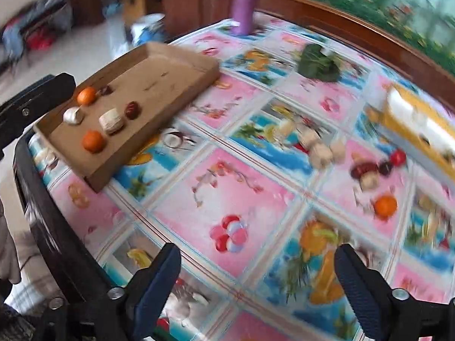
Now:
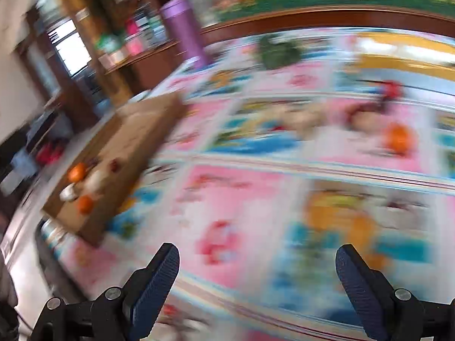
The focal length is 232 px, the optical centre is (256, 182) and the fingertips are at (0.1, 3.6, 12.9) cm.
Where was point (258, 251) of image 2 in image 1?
[260, 252]
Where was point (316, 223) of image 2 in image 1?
[307, 245]
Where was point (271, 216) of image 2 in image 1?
[276, 227]
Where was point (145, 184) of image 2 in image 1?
[162, 144]
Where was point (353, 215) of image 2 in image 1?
[334, 249]
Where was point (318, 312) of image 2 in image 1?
[294, 312]
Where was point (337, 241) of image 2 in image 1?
[318, 265]
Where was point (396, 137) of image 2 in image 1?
[384, 201]
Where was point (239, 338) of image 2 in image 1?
[232, 316]
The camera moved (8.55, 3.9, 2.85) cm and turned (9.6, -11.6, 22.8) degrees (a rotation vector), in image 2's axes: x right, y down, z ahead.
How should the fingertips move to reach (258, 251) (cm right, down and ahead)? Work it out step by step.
In image 1: (260, 252)
Lens distortion: small
With the camera's turn undone = (260, 252) rotated by (-9.6, 11.6, -22.8) degrees = (347, 282)
Shift in x = 347 - 258 = 89 px
Pixels from centre = 347 - 256 = 91 px
Depth = (focal length * move right - pixels from centre * move ahead) / shift = (232 * 8.55 - 91 * 2.85) / 89 = (1983.6 - 259.35) / 89 = 1724.25 / 89 = 19.4 cm
Right of the camera ~ 0.1 cm
Down from the camera ~ 5.9 cm
From the fingertips = (right, down, depth) - fingertips = (0.1, 5.9, 19.4) - (0.1, 3.6, 12.9) = (0.0, 2.3, 6.5) cm
Between the fingers? no
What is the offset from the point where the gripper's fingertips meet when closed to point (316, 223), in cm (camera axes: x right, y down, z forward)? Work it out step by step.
In image 1: (307, 245)
Lens distortion: small
With the camera's turn undone = (307, 245) rotated by (-9.6, 11.6, -22.8) degrees = (395, 256)
Shift in x = 395 - 316 = 79 px
Pixels from centre = 395 - 256 = 139 px
Depth = (focal length * move right - pixels from centre * move ahead) / shift = (232 * 8.55 - 139 * 2.85) / 79 = (1983.6 - 396.15) / 79 = 1587.45 / 79 = 20.1 cm
Right of the camera = (x - centre x) * depth / focal length = (316 - 256) * 20.1 / 232 = 5.2 cm
Down from the camera = (y - centre y) * depth / focal length = (223 - 182) * 20.1 / 232 = 3.6 cm
From the fingertips = (right, down, depth) - fingertips = (5.2, 3.6, 20.1) - (0.1, 3.6, 12.9) = (5.1, 0.0, 7.2) cm
Between the fingers? no
